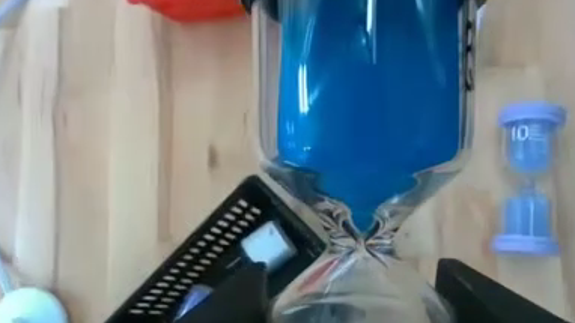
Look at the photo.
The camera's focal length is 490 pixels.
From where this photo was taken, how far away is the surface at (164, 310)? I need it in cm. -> 35 cm.
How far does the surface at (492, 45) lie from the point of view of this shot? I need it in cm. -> 37 cm.
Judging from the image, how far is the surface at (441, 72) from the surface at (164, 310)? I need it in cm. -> 32 cm.
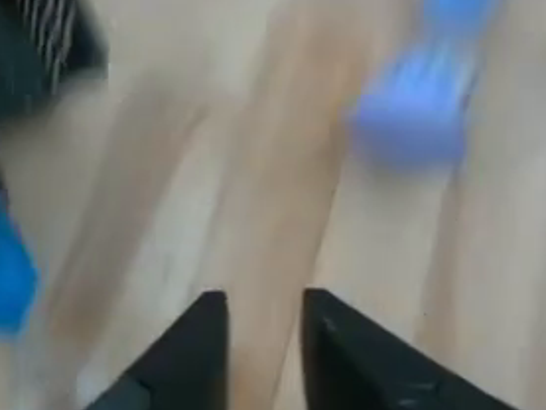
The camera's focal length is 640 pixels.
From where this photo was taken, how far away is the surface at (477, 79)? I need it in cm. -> 27 cm.
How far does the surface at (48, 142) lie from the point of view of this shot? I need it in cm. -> 22 cm.
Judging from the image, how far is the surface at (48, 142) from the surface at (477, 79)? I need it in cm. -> 18 cm.
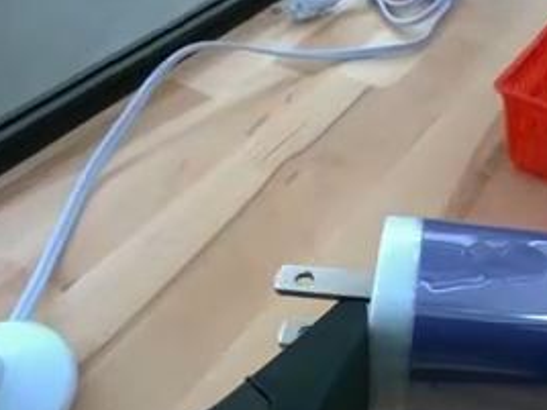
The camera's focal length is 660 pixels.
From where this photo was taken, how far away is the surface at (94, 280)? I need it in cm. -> 34 cm.
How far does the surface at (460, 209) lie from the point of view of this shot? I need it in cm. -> 35 cm.
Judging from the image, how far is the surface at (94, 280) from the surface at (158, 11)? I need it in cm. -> 211 cm.
